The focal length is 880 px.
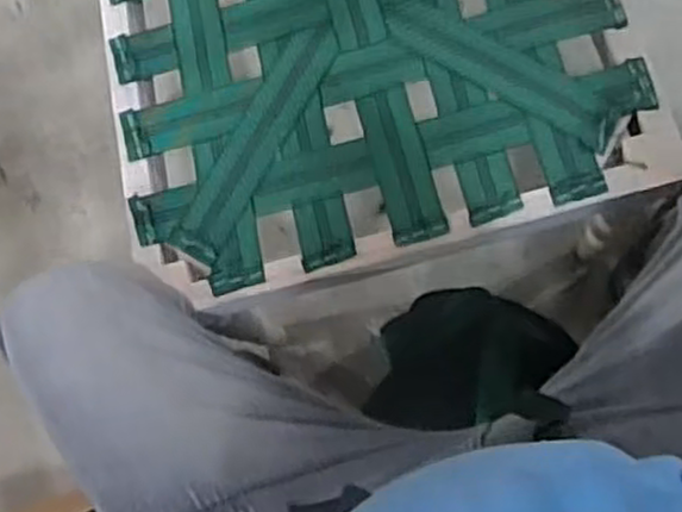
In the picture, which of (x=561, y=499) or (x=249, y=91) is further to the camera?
(x=249, y=91)

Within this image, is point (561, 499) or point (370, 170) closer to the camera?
point (561, 499)

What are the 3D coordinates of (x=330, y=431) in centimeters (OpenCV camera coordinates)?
(-0.7, 12.8, 63.6)

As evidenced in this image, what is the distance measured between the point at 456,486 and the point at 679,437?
19.2 centimetres

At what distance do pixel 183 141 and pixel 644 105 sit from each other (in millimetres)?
393

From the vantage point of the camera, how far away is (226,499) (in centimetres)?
59.7

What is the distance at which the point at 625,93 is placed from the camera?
71.7 centimetres

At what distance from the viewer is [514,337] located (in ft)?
3.487

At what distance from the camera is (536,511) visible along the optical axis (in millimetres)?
359

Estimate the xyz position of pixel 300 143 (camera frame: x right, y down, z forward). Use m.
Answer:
(-0.033, -0.096, 0.756)

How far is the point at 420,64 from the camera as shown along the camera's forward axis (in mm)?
760

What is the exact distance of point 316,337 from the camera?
45.48 inches

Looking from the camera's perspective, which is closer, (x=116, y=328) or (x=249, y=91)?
(x=116, y=328)

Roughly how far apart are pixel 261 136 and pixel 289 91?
0.047 m

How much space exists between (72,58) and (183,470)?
82.8 cm

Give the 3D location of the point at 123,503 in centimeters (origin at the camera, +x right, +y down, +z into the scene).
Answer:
(-15.1, 17.2, 61.7)

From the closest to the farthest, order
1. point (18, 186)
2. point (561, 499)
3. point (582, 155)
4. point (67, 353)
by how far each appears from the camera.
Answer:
point (561, 499) < point (67, 353) < point (582, 155) < point (18, 186)

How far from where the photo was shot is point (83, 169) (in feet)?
4.049

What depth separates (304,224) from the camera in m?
0.737

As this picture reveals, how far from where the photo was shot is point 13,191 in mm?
1253

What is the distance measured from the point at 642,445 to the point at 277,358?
2.193 feet

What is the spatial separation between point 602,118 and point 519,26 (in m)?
0.109

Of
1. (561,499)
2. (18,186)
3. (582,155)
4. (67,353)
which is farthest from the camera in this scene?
(18,186)
